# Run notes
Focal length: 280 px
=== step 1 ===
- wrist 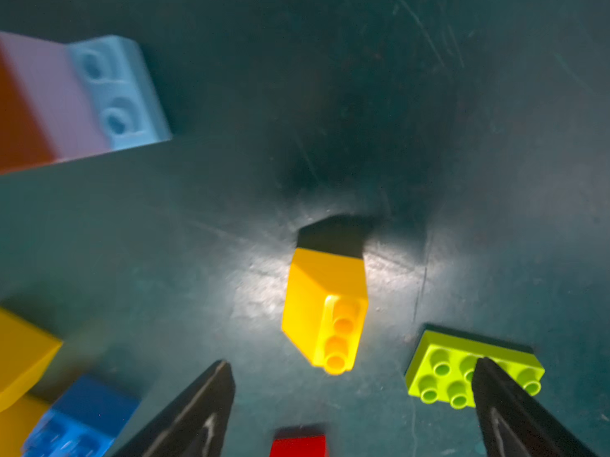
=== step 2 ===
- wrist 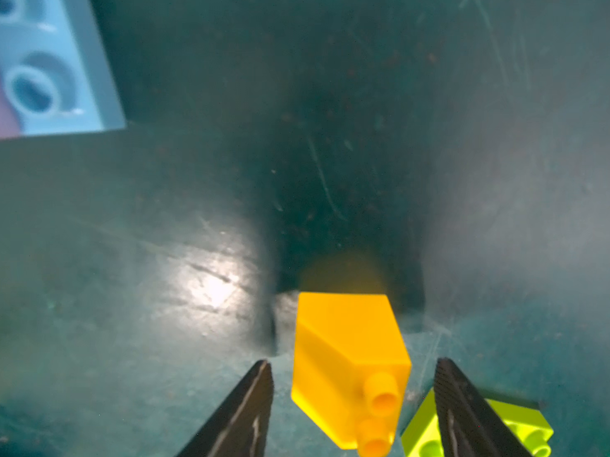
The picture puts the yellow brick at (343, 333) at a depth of 3.2 in.
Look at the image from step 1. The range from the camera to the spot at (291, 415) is 6.3 in.
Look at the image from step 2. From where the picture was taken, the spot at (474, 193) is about 3.4 in away.
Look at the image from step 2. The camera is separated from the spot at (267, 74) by 2.9 in.
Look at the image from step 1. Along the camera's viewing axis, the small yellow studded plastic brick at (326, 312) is 3.8 in out.
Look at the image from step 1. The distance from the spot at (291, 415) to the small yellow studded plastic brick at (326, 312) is 3.8 in.
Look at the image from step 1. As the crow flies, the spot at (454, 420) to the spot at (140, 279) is 7.1 in.
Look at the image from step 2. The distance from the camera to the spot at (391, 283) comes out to 3.8 in.
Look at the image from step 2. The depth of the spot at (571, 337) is 4.2 in.
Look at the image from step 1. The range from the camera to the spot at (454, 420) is 6.0 in.
